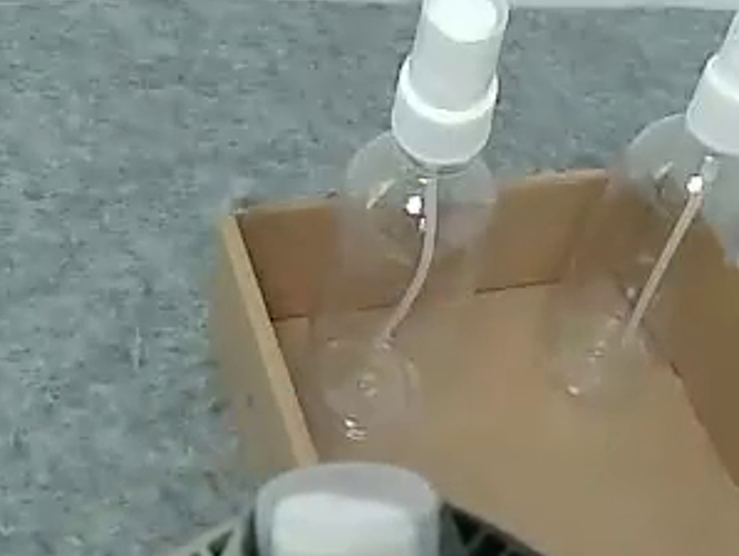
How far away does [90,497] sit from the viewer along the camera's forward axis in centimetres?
38.9

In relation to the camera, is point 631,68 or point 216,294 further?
point 631,68

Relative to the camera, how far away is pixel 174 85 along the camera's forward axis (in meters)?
0.505

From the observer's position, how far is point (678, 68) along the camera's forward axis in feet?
1.830

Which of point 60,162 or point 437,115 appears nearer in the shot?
point 437,115

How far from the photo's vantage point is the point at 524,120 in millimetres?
528

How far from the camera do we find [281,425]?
348 millimetres

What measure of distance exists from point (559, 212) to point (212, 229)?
5.52 inches

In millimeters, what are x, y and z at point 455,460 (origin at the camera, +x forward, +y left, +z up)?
(413, -32, -68)

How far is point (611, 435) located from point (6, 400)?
22.6 cm

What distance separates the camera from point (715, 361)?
0.421 metres

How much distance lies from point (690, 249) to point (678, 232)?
1.8 centimetres

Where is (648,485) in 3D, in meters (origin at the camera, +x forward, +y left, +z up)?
(0.416, -0.106, -0.079)

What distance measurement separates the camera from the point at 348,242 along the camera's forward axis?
0.371m

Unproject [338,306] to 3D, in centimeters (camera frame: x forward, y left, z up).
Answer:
(39.9, 1.1, -1.0)

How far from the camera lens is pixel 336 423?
419 millimetres

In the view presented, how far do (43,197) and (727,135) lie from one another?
26.6 centimetres

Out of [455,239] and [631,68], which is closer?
[455,239]

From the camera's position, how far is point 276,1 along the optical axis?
54.6 cm

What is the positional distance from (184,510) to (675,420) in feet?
0.632

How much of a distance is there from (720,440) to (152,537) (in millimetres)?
216
